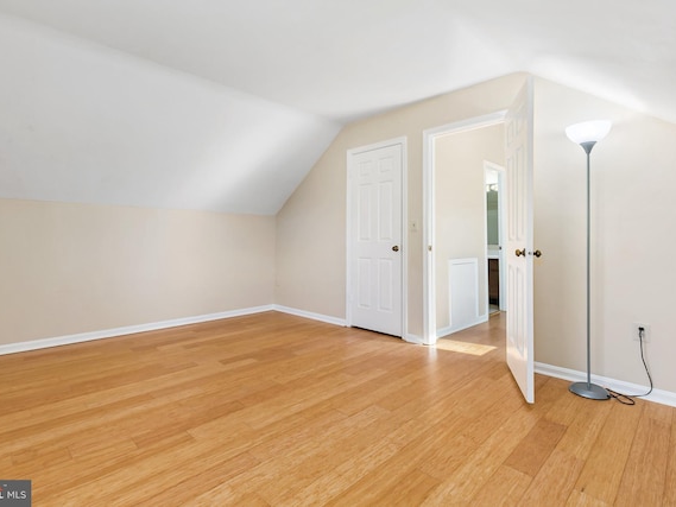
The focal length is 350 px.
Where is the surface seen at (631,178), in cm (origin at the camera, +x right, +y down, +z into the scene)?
(192, -49, 233)

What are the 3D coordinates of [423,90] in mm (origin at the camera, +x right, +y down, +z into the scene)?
(757, -1446, 3099)

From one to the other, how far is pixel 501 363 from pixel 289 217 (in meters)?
3.20

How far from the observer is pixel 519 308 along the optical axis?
93.0 inches

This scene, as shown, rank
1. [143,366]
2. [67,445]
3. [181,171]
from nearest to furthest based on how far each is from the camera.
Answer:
[67,445] → [143,366] → [181,171]

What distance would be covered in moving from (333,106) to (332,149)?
846mm

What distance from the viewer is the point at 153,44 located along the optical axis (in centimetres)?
232

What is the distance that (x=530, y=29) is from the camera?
73.3 inches

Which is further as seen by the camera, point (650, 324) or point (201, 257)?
point (201, 257)

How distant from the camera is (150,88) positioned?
2.75 meters

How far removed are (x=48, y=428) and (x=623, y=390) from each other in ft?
11.4

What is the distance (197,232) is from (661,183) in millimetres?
4313

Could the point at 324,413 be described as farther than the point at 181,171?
No

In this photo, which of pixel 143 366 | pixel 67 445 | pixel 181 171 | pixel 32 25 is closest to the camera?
pixel 67 445

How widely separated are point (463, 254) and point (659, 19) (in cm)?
297

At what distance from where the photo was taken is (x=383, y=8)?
1.92 metres

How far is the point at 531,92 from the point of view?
2.13 meters

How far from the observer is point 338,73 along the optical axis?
2.74m

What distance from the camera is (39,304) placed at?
10.4 feet

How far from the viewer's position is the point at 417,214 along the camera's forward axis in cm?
347

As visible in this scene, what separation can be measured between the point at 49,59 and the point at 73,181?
1174mm

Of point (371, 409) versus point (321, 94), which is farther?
point (321, 94)

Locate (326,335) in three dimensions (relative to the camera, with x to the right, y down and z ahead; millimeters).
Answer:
(-131, 880, 3725)
